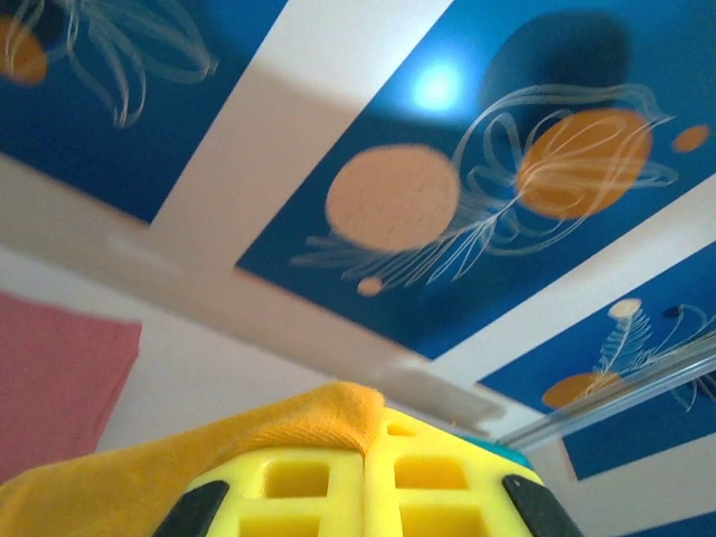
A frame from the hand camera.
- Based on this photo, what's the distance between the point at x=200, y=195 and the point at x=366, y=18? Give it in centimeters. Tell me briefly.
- About 28.6 cm, straight-line.
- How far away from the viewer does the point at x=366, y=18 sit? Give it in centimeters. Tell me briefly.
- 42.4 cm, roughly.
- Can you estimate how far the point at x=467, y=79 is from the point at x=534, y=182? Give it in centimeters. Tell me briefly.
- Around 17.1 cm.
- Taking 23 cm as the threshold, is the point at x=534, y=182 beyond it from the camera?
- yes
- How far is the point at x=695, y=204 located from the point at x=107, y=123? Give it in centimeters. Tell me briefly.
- Best guess: 75.2 cm.
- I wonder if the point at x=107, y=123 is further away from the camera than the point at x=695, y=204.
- no
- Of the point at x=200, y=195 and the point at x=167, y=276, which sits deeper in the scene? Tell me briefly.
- The point at x=167, y=276, it's more distant.
